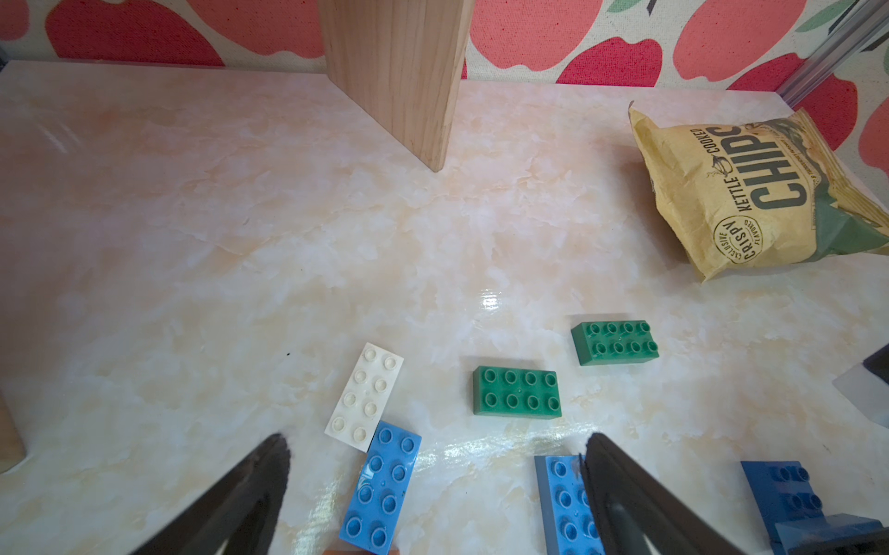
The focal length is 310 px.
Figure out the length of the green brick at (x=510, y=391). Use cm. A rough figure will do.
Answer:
It's about 7 cm long.
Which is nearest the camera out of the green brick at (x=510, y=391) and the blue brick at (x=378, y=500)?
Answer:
The blue brick.
